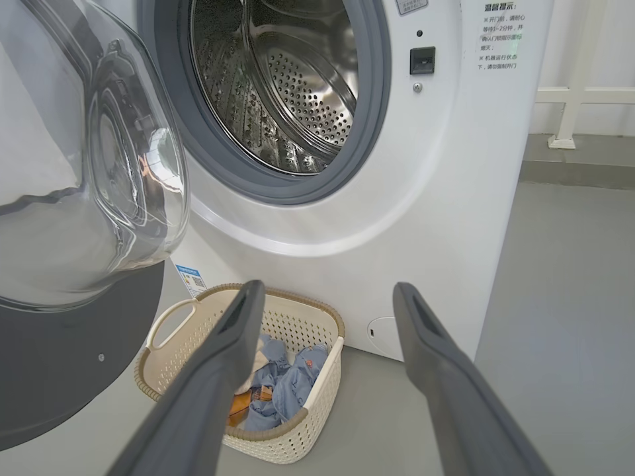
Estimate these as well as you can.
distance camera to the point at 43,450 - 50.6 cm
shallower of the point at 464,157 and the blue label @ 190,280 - the point at 464,157
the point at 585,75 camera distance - 84.0 cm
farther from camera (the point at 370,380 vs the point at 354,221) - the point at 370,380
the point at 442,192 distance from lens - 32.7 cm
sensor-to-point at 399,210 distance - 36.9 cm
